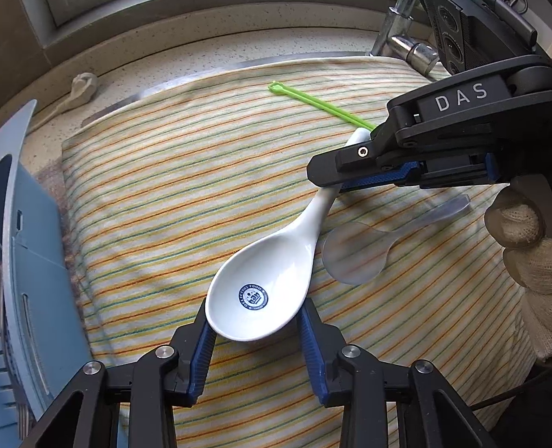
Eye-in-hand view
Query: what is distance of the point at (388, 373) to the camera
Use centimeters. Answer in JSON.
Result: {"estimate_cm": 7}
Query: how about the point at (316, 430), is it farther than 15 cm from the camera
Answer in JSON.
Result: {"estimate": false}
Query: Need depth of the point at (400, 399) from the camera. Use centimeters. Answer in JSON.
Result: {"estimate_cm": 6}
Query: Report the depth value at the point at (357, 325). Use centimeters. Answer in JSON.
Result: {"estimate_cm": 13}
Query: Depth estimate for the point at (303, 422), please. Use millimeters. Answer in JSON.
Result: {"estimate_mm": 98}
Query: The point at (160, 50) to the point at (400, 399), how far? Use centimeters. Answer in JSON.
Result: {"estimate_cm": 41}
